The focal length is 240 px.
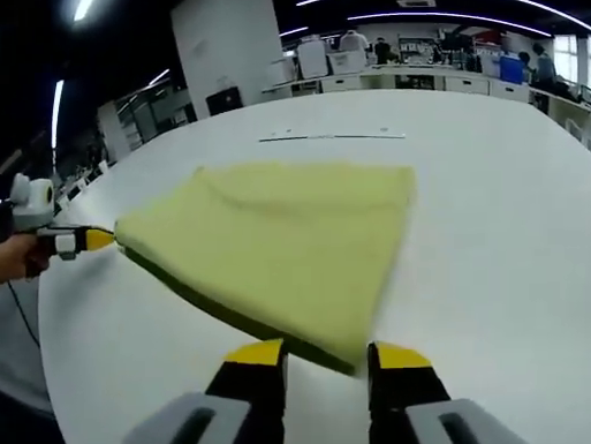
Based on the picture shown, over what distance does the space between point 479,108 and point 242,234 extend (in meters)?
0.64

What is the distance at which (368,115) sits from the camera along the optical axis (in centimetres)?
48.7

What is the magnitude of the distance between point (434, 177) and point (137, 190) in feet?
1.93

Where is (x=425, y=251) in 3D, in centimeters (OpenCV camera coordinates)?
(9.2, 2.1, 15.4)

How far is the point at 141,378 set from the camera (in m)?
0.12

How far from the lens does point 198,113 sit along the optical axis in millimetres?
2852

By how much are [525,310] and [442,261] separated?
0.07m

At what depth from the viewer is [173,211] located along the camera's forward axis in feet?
0.99

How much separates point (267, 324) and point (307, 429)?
6.9 centimetres

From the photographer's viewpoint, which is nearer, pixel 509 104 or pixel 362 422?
pixel 362 422

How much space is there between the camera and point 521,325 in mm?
84

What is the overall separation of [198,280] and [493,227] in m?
0.24

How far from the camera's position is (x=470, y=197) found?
187 mm

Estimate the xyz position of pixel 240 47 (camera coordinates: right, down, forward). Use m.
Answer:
(-0.737, -2.106, 2.353)

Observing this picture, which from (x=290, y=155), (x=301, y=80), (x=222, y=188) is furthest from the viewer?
(x=301, y=80)

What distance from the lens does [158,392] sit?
110 mm

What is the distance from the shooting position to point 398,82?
11.991 feet

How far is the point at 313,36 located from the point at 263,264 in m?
2.57

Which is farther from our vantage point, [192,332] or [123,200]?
[123,200]

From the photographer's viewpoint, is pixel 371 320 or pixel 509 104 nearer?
pixel 371 320

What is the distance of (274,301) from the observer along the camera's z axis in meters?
0.15

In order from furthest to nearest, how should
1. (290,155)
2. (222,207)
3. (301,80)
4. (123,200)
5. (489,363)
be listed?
(301,80)
(123,200)
(290,155)
(222,207)
(489,363)

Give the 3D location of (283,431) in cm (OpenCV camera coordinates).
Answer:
(-0.9, 10.0, 8.5)
